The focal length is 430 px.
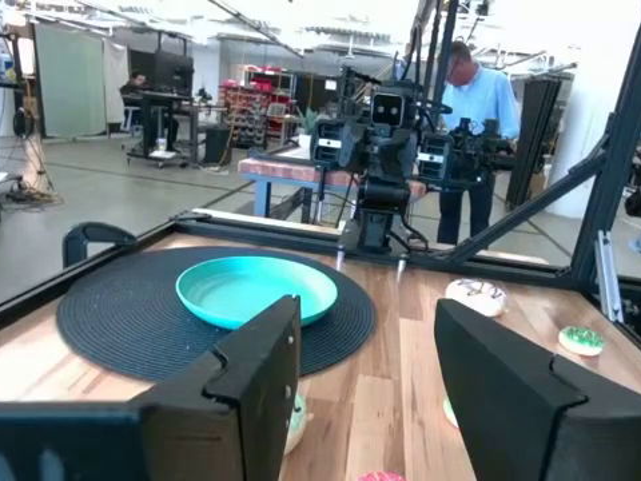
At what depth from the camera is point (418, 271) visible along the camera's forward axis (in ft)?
2.477

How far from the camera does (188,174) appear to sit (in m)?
4.972

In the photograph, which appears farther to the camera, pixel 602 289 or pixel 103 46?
pixel 103 46

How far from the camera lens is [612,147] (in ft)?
2.135

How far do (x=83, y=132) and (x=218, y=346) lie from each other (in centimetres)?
585.0

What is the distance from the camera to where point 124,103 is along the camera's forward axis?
516.0 centimetres

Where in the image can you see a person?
(476, 114)

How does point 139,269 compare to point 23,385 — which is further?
point 139,269

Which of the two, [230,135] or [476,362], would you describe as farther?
[230,135]

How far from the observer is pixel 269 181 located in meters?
1.659

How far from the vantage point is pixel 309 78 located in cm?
468.6

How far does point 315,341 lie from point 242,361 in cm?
42.9

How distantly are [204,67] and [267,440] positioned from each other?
552.7 cm

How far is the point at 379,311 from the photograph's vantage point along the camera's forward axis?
22.99 inches

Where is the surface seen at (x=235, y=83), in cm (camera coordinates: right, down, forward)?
(-94.5, -175.5, 488.4)

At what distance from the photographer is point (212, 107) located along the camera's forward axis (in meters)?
4.951

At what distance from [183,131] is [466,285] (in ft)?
17.375

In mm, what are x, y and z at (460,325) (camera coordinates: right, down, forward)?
(29, 18, 89)
